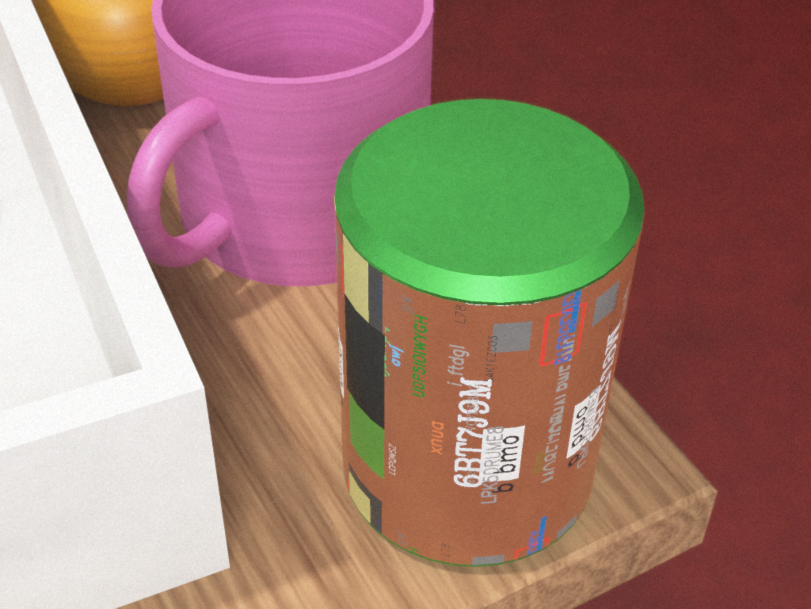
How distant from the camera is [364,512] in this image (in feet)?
1.185

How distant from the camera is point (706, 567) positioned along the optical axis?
1259mm

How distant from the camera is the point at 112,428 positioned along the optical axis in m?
0.300

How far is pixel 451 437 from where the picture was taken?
31.5 cm

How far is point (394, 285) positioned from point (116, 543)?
10.5 cm

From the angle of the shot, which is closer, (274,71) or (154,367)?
(154,367)

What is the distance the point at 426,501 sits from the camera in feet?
1.102

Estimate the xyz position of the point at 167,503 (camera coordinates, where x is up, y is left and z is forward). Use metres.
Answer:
(-0.050, 0.061, 0.326)

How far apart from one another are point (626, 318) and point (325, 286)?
1103 millimetres

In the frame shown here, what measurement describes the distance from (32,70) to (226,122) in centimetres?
6.2

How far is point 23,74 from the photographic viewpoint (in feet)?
1.289

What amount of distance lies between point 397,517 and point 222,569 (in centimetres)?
5.2

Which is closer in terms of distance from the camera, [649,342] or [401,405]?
[401,405]

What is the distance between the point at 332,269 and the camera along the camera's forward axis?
43.3cm

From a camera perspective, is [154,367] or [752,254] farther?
[752,254]

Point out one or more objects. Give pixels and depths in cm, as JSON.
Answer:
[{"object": "mug", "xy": [270, 126], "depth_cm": 38.9}]

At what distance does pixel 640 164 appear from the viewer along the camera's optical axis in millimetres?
1708

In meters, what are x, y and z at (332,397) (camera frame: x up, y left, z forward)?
(-0.029, 0.023, 0.401)
